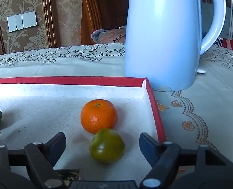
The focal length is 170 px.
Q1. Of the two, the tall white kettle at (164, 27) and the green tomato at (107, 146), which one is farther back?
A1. the tall white kettle

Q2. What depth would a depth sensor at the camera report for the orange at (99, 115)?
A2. roughly 7.0in

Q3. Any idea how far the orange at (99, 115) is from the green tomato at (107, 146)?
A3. roughly 1.7in

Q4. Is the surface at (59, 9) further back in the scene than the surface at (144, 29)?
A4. yes

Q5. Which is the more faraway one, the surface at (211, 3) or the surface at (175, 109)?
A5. the surface at (211, 3)

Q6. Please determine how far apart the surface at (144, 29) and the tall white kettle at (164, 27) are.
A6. roughly 1.3in

